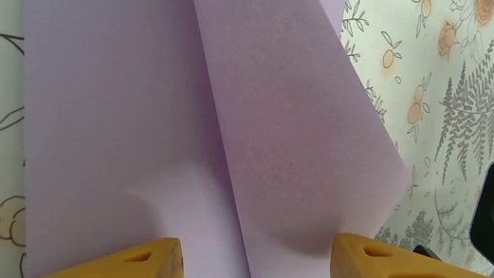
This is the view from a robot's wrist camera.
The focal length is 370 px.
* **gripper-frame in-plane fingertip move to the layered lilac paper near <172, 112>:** left: 2 cm / up: 3 cm
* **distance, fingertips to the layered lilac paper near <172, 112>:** 4 cm
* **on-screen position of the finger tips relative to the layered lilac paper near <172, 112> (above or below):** below
